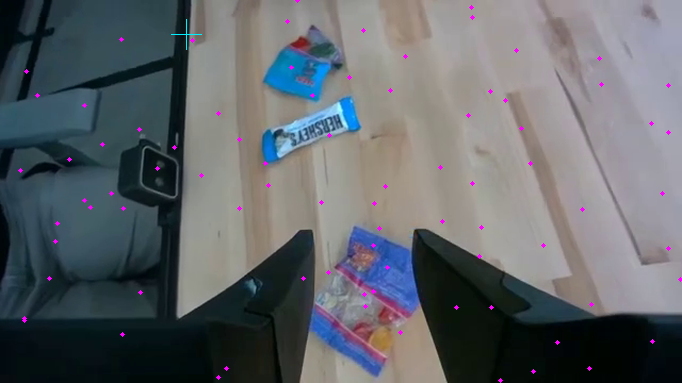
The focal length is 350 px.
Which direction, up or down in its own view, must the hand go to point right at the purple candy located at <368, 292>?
down
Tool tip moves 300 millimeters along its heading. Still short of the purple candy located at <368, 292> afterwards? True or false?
false
